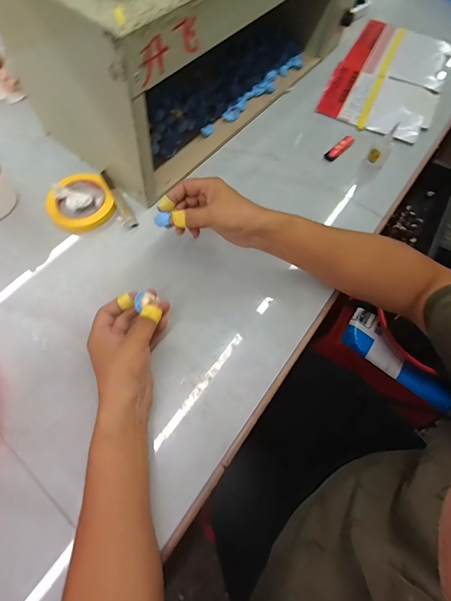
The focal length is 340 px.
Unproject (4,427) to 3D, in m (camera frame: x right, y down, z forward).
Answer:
(-0.263, 0.145, 0.412)

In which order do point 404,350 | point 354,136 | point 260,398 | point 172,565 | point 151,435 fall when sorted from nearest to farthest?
point 151,435 → point 260,398 → point 354,136 → point 404,350 → point 172,565

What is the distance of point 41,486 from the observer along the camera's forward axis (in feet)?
1.316

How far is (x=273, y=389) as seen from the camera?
0.476 m

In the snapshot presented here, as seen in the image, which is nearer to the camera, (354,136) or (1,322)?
(1,322)

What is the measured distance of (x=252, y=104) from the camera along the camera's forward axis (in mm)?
628

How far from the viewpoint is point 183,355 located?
46.8 centimetres

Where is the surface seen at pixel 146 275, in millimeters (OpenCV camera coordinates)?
(-119, -42, 498)

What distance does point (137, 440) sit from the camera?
14.67 inches

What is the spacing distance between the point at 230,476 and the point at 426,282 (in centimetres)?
39.5

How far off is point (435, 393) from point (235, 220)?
0.602 m

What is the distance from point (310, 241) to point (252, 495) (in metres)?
0.384

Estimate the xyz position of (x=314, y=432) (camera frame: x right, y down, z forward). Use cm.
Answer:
(12.9, 18.7, 54.9)

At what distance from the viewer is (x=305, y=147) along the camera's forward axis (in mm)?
610

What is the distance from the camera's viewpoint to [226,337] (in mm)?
479

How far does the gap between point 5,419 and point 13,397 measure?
0.95 inches

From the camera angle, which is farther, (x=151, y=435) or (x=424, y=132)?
(x=424, y=132)

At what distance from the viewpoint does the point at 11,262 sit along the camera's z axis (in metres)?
0.497

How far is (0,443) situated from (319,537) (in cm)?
37.2

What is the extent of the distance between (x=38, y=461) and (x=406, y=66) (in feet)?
3.437

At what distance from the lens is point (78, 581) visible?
0.326 m

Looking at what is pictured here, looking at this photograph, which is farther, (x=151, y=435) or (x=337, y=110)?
(x=337, y=110)

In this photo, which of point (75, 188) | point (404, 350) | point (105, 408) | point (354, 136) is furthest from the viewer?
point (404, 350)
